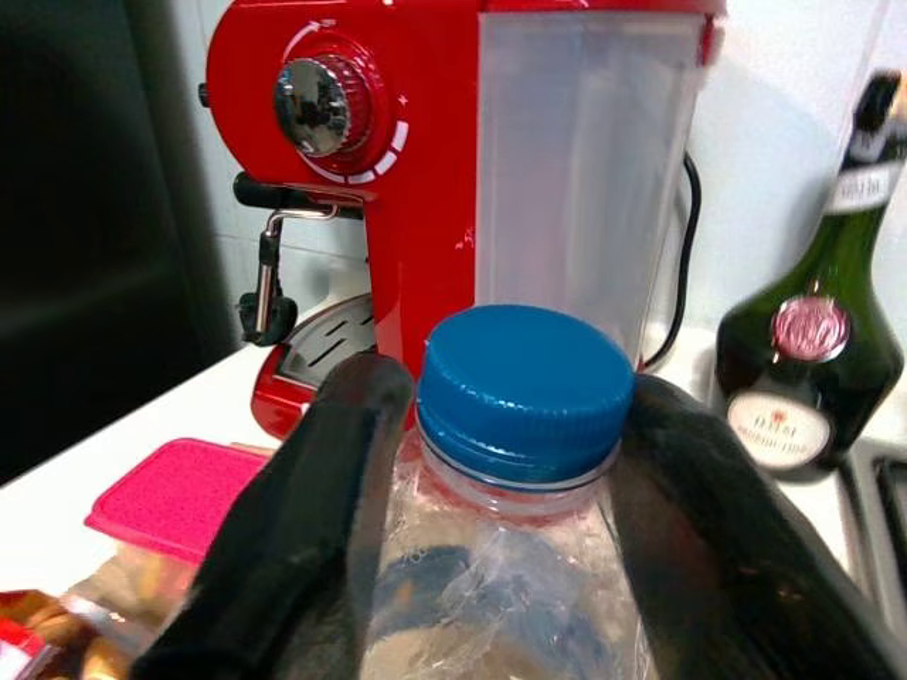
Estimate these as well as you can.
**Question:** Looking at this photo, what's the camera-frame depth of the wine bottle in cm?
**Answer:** 31.3 centimetres

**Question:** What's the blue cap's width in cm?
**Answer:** 2.9 centimetres

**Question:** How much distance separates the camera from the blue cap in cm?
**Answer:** 7.7 centimetres

